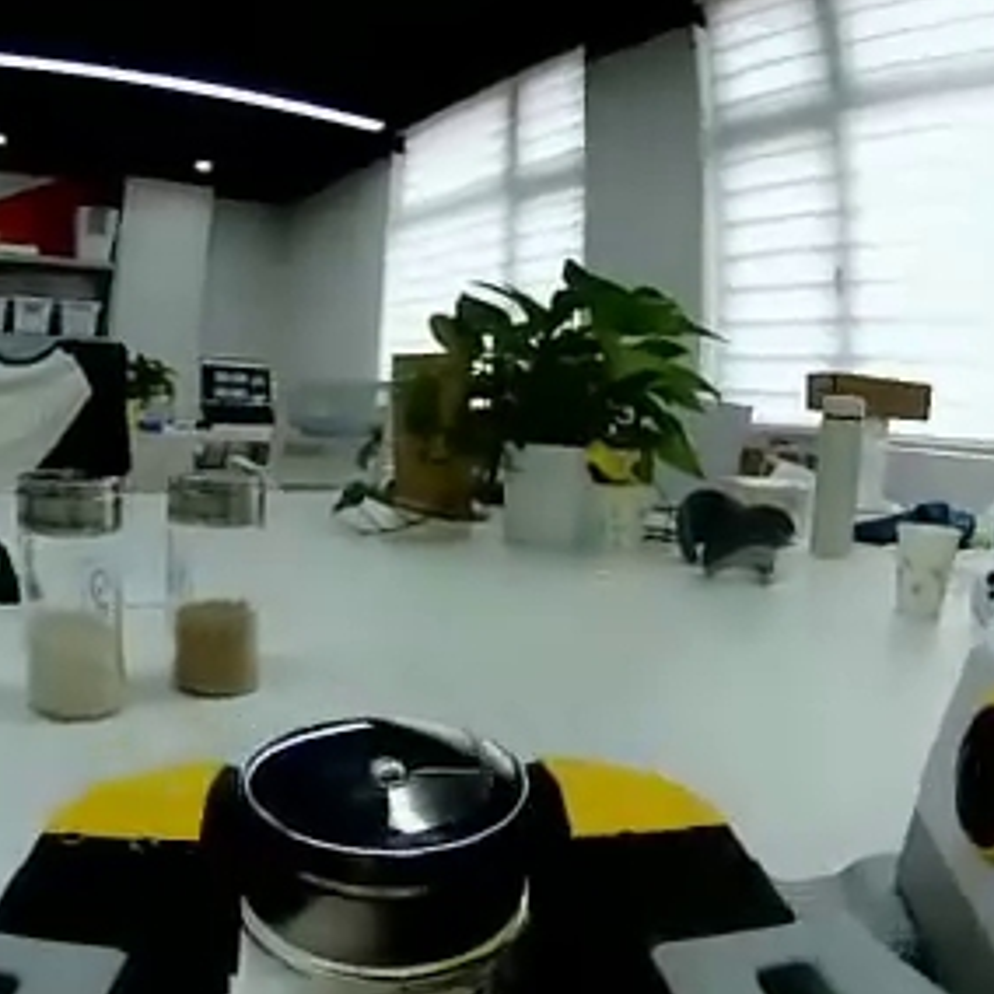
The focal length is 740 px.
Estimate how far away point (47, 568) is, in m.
0.320
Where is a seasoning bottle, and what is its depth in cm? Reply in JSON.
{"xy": [68, 516], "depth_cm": 32.2}
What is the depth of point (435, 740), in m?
0.115
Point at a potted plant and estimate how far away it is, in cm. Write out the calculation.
Pixel: (582, 369)
Opposite edges: (468, 436), (696, 366)
Size in pixels = sqrt((696 - 468)**2 + (436 - 366)**2) = 239 px
Actual size ~ 29.8 cm
Depth = focal length * actual size / size in pixels = 740 * 29.8 / 239 = 92.3 cm
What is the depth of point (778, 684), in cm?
42.4
